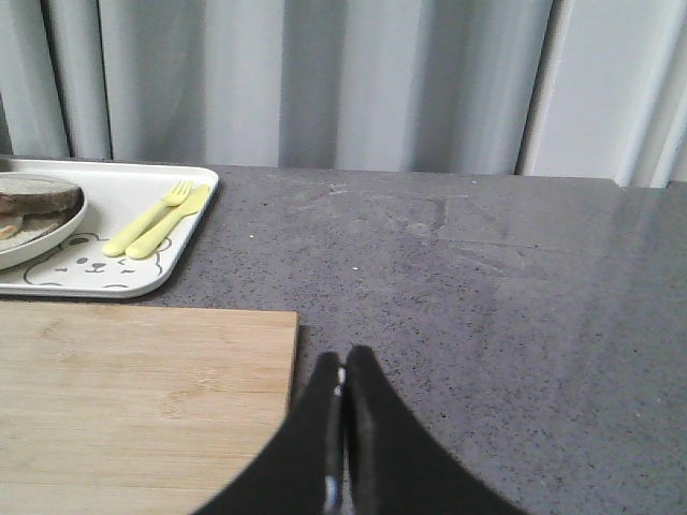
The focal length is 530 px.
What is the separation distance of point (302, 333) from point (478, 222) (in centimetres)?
27.2

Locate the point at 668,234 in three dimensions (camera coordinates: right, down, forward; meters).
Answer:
(0.357, -0.012, 0.581)

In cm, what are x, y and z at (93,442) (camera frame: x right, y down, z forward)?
(-13.6, 10.9, 29.4)

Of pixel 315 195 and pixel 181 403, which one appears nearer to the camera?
pixel 181 403

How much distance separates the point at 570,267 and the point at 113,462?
1.382 feet

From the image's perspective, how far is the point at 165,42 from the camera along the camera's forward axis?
0.665 metres

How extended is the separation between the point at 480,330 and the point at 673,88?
0.442 m

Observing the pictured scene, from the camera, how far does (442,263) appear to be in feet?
1.670

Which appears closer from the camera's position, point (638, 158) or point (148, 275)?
point (148, 275)

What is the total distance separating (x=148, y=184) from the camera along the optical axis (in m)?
0.628

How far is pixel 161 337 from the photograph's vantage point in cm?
37.2

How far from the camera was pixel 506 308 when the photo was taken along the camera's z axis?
17.66 inches

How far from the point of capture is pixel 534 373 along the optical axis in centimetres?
38.1

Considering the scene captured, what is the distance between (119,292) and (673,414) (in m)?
0.410

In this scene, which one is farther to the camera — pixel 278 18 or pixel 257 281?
pixel 278 18

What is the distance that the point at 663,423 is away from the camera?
34.5 centimetres

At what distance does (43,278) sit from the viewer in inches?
17.82

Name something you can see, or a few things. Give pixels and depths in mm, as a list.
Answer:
- yellow cutlery (146, 219): 531 mm
